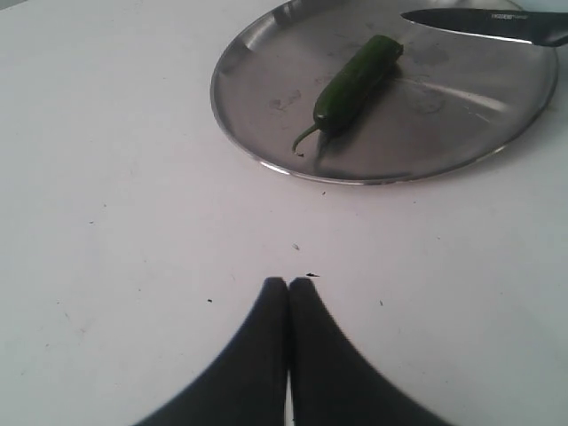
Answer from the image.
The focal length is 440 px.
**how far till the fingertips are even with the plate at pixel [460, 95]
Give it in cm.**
23.3 cm

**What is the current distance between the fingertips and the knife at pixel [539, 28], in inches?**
12.9 in

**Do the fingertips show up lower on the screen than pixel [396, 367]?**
no

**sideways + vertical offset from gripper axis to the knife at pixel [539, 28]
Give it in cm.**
right 19.2 cm, up 7.1 cm

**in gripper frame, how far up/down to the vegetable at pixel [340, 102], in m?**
up 0.022 m

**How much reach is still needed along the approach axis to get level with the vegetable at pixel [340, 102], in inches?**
8.6 in

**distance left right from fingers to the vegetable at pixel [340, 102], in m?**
right 0.040 m

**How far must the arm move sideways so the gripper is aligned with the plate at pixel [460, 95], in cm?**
right 13.1 cm

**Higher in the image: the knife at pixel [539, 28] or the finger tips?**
the knife at pixel [539, 28]

